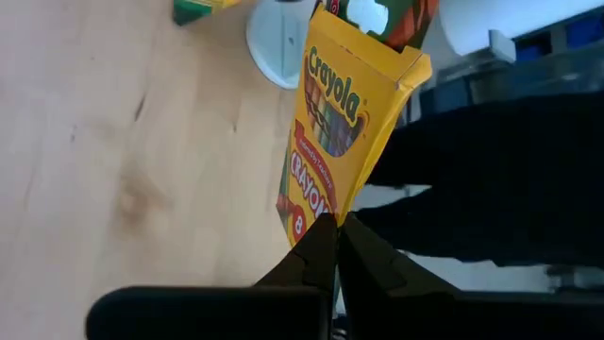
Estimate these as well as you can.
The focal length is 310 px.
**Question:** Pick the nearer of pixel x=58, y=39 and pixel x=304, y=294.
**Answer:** pixel x=304, y=294

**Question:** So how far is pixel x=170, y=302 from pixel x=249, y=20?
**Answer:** 36.4 cm

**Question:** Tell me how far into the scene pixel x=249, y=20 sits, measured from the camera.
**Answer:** 34.4 cm

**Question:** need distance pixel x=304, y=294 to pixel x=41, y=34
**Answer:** 28.4 cm

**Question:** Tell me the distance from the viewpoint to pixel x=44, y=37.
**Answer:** 21.7 cm

